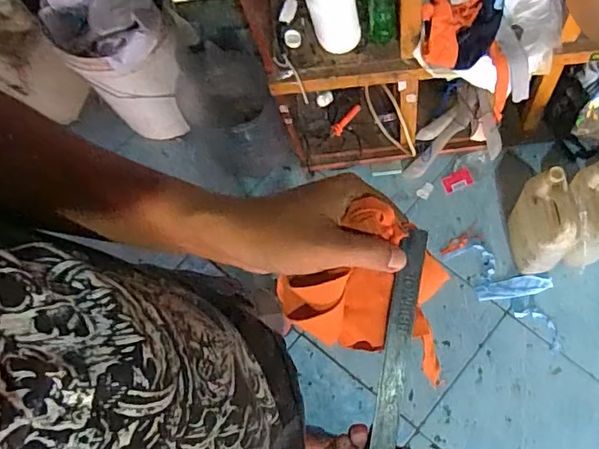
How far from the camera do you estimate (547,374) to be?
121.9 cm

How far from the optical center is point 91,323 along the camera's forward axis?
0.981 ft

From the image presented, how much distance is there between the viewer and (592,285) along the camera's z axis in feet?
4.255

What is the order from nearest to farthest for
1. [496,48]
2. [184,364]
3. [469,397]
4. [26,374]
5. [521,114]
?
[26,374]
[184,364]
[496,48]
[469,397]
[521,114]

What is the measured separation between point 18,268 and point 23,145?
4.22 inches

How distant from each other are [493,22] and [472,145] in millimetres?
449

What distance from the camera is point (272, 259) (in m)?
0.330

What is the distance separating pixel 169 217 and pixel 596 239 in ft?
3.644

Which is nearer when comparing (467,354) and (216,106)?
(467,354)

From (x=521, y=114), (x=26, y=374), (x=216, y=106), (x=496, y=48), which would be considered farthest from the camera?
(x=216, y=106)

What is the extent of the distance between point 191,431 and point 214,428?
0.066 ft

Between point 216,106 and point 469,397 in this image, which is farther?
point 216,106

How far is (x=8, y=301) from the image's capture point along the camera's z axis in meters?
0.274

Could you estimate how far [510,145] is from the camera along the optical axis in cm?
150.3

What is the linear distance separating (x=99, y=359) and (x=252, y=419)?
13.1 cm

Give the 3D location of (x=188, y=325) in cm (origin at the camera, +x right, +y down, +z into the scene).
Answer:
(-7.0, 6.9, 35.7)

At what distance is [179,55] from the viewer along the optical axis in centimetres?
147.5

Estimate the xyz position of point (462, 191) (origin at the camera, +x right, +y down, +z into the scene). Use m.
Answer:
(0.478, -0.094, 1.463)

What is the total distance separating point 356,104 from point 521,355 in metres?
0.848

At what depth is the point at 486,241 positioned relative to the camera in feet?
4.567

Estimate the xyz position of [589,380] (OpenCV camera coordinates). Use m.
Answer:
(0.754, 0.405, 1.190)

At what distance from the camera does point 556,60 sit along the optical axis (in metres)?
1.138

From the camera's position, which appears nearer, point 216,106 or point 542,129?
point 542,129
